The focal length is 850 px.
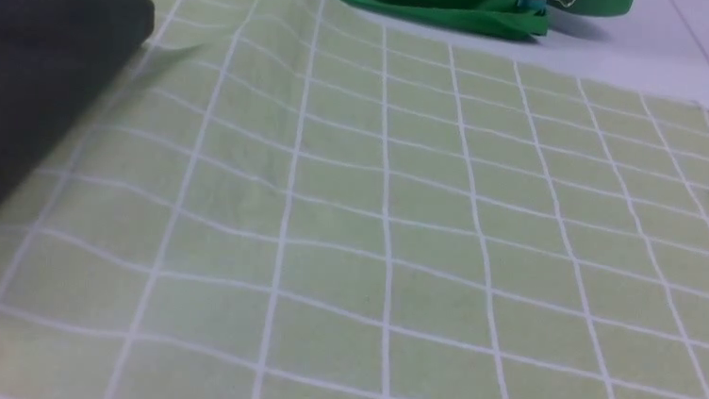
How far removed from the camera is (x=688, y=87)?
0.660 m

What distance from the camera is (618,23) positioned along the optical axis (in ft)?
2.445

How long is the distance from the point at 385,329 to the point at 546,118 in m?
0.258

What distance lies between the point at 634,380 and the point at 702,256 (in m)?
0.130

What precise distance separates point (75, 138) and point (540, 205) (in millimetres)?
237

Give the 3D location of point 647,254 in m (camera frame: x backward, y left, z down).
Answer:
(-0.441, -0.149, 0.028)

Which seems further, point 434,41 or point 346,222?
point 434,41

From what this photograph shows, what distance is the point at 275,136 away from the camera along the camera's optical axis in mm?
434

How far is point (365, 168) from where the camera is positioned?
1.434 feet

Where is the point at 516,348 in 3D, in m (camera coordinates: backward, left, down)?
(-0.350, -0.066, 0.062)

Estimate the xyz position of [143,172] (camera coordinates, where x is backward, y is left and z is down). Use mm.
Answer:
(-373, 94, -12)

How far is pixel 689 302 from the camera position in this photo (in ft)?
1.358

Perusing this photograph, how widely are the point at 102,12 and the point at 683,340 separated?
31.8cm

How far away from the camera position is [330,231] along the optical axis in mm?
383

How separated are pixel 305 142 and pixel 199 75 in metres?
0.067

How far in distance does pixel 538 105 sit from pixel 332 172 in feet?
0.640

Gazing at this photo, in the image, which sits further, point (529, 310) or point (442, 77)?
point (442, 77)

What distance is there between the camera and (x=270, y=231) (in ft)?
1.214

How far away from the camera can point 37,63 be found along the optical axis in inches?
14.72

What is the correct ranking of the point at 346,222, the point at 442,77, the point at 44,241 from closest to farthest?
the point at 44,241, the point at 346,222, the point at 442,77

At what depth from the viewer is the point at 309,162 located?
42.5 centimetres

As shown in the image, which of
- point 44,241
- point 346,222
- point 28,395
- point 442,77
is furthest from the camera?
point 442,77
